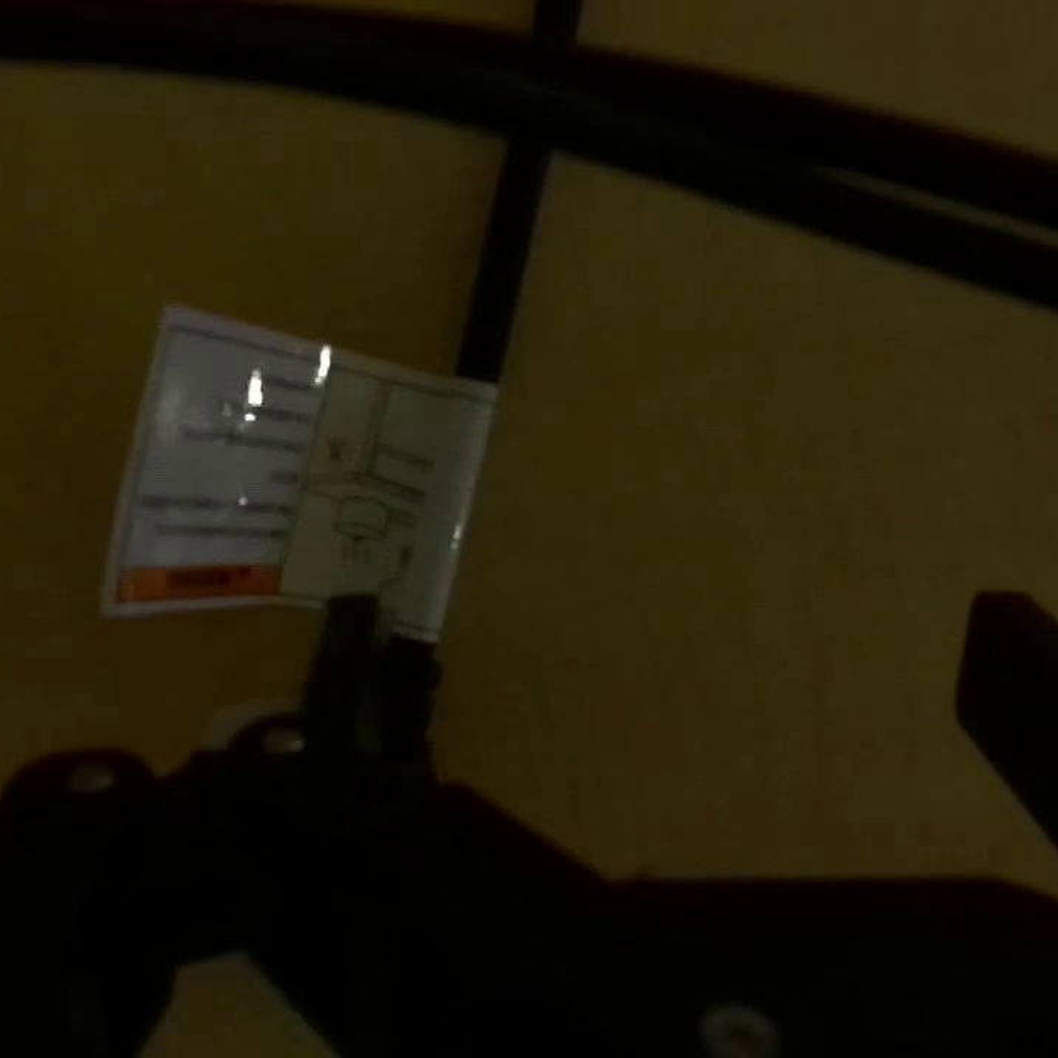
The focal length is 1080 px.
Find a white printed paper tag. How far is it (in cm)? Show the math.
Position in the image: (301, 478)
Edges: (131, 457), (463, 533)
Apparent size = √((463 − 131)² + (533 − 457)²) = 341 px
Real size ≈ 5.8 cm
Distance = focal length × real size ÷ apparent size = 1080 × 5.8 ÷ 341 = 18.4 cm
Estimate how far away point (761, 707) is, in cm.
21.4
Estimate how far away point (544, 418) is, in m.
0.195
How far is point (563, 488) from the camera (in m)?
0.198
